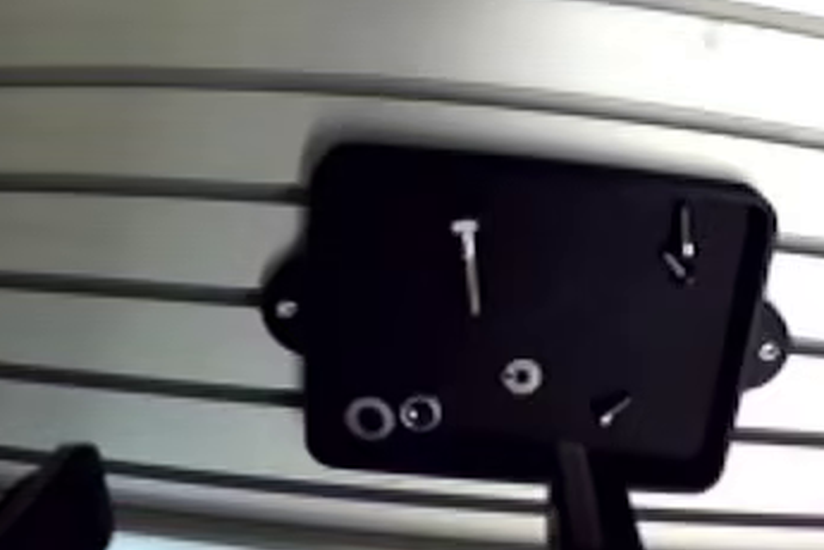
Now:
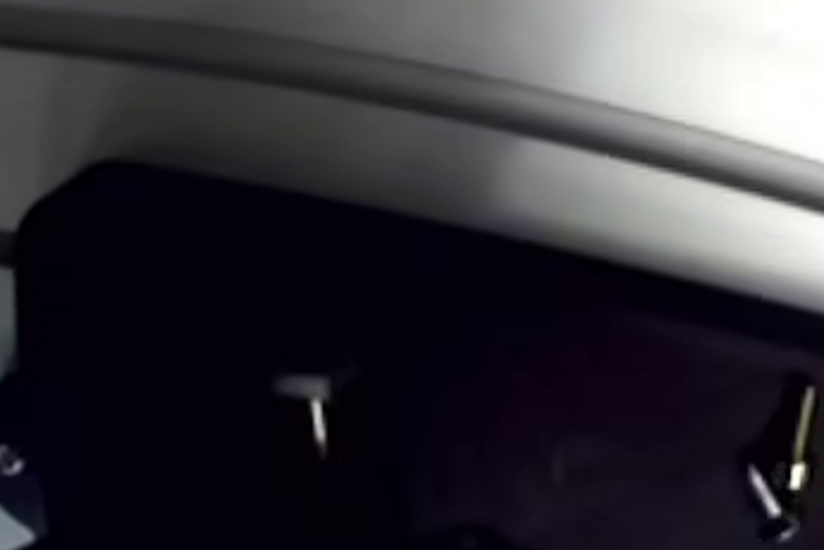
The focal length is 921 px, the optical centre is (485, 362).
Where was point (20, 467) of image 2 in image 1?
[295, 310]
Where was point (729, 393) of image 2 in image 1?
[650, 218]
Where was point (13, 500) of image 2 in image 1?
[287, 335]
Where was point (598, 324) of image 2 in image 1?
[584, 191]
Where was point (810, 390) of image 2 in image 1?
[685, 206]
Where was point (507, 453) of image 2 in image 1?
[550, 263]
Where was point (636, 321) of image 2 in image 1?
[600, 185]
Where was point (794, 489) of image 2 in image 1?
[687, 257]
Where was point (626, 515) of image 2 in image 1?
[613, 290]
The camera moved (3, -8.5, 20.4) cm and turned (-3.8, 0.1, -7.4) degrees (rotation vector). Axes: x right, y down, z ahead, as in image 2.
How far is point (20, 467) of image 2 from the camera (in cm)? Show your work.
Match in image 1: (295, 310)
Lens distortion: too large to triangulate
Depth by eye ≈ 19.7 cm
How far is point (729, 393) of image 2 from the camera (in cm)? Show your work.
Match in image 1: (650, 218)
Lens distortion: small
Corrected for the turn = (650, 218) rotated by (3.8, -0.1, 7.4) degrees = (672, 178)
Disparity in y = 178 − 393 = -215 px
Pixels from centre = 178 − 362 = -184 px
Depth = (focal length × move down − pixels from centre × move ahead) / disparity = (921 × (-8.5) − (-184) × 20.4) / (-215) = (-7828.5 − (-3753.6)) / (-215) = -4074.9 / (-215) = 19.0 cm
